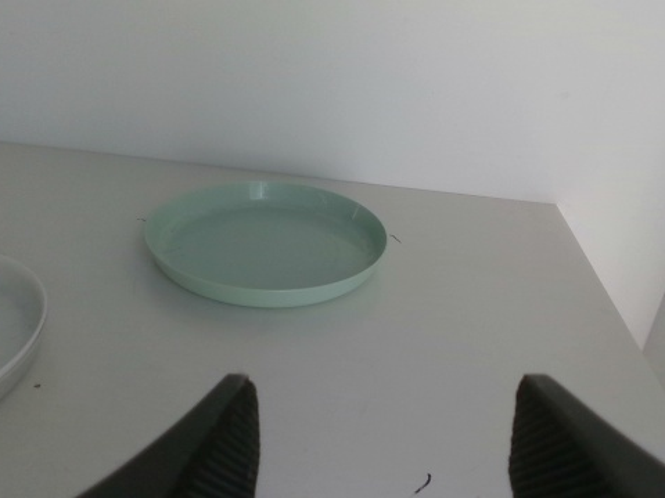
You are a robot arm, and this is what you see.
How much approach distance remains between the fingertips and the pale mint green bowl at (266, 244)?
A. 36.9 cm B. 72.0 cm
A.

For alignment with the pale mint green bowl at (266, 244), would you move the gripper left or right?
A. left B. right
A.

